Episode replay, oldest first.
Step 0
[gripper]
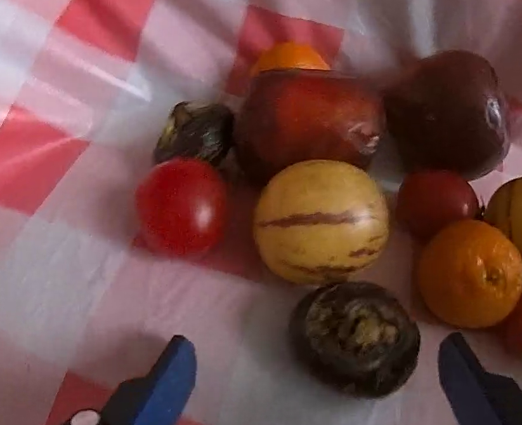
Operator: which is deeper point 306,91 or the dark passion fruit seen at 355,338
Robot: point 306,91
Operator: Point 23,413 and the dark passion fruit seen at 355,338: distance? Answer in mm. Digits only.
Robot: 115
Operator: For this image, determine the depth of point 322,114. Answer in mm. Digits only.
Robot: 139
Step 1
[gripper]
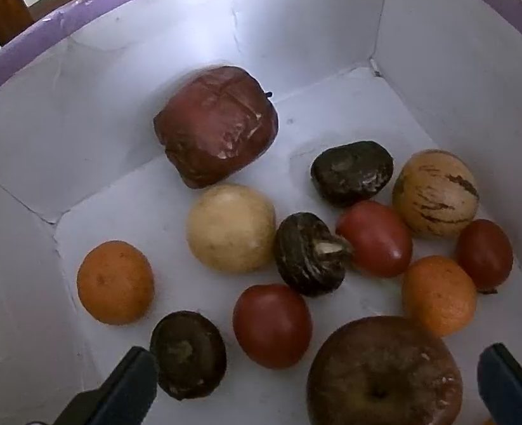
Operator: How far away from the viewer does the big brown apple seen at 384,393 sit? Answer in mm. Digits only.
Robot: 115
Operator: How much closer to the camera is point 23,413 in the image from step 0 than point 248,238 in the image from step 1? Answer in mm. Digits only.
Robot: 64
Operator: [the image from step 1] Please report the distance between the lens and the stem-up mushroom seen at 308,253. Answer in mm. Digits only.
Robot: 160
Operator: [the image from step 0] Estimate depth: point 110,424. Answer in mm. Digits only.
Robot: 71
